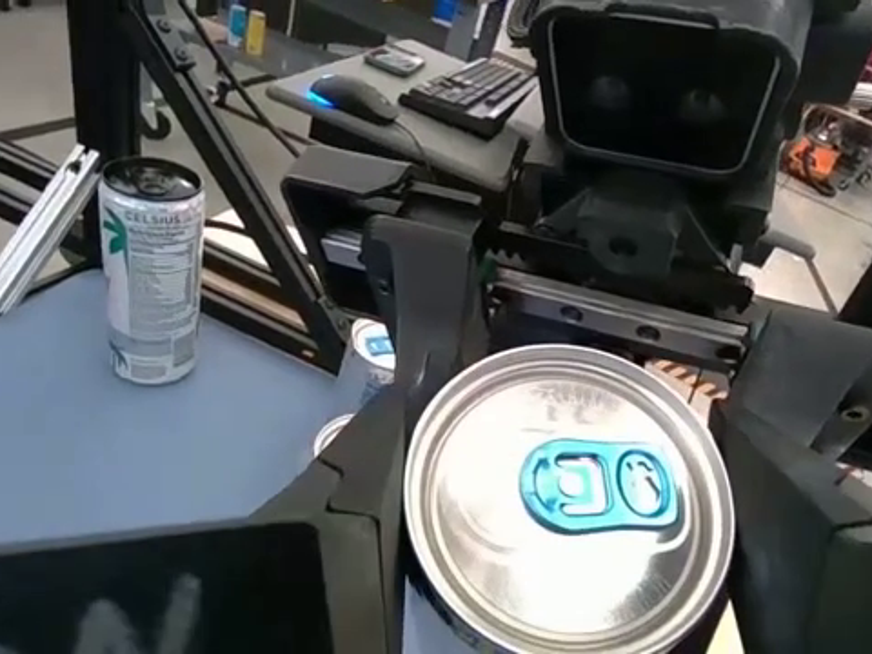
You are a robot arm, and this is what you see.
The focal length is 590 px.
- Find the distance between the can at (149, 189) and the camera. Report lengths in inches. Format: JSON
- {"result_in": 13.9}
